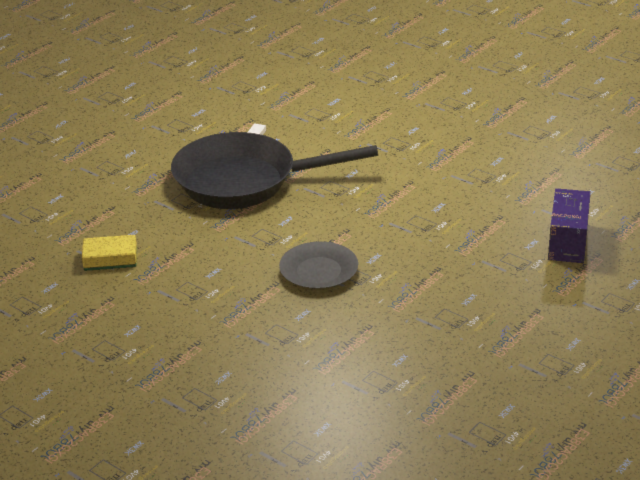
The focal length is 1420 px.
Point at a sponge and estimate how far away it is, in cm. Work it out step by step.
Location: (109, 252)
Opposite edges: (82, 254), (136, 250)
Size in the image = sqrt((136 - 82)**2 + (254 - 250)**2) = 54 px
Physical size ~ 9.9 cm
Depth = focal length * physical size / size in the image = 1420 * 9.9 / 54 = 260.3 cm
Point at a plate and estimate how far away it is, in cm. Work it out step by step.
Location: (318, 264)
Opposite edges: (279, 264), (357, 264)
Size in the image = 357 - 279 = 78 px
Physical size ~ 14.0 cm
Depth = focal length * physical size / size in the image = 1420 * 14.0 / 78 = 254.9 cm
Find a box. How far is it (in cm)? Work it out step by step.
Location: (569, 225)
Opposite edges: (551, 224), (587, 227)
Size in the image = sqrt((587 - 551)**2 + (227 - 224)**2) = 36 px
Physical size ~ 6.3 cm
Depth = focal length * physical size / size in the image = 1420 * 6.3 / 36 = 248.5 cm
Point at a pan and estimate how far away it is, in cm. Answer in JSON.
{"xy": [244, 168], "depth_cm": 285.2}
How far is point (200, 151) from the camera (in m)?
2.870
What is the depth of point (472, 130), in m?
2.958
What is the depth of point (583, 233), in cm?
252.7
